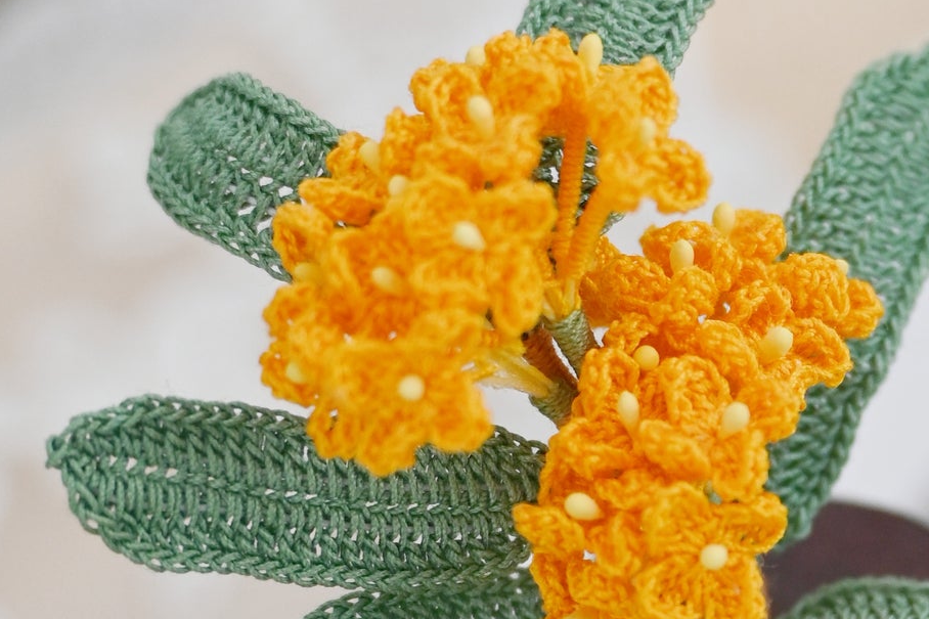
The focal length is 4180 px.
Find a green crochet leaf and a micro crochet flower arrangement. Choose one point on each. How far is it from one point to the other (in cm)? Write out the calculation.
Green crochet leaf: at (875, 233), depth ≈ 20.3 cm
Micro crochet flower arrangement: at (613, 373), depth ≈ 18.5 cm
Difference across the image ≈ 1.4 cm
Depth difference = 20.3 − 18.5 = 1.8 cm
Distance = √(difference across the image² + depth difference²) = √(1.4² + 1.8²) = 2.3 cm
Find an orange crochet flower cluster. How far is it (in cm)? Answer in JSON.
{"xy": [681, 433], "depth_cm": 18.3}
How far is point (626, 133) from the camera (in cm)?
18.3
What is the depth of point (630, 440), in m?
0.184
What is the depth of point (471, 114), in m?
0.181
